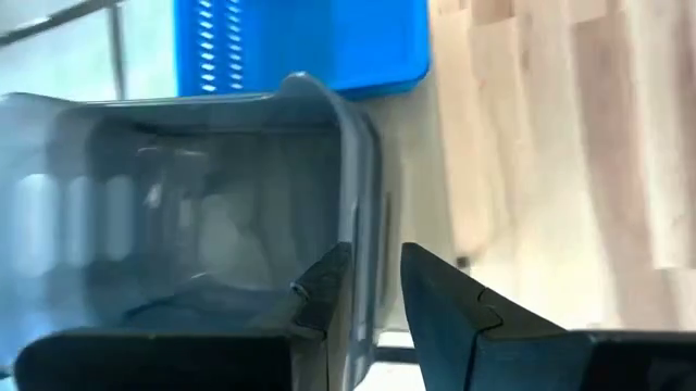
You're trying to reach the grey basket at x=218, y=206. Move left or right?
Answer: left
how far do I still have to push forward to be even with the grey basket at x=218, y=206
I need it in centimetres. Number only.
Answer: 16.1
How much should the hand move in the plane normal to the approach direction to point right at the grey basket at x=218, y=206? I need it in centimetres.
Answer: 11.5 left; 4.5 down
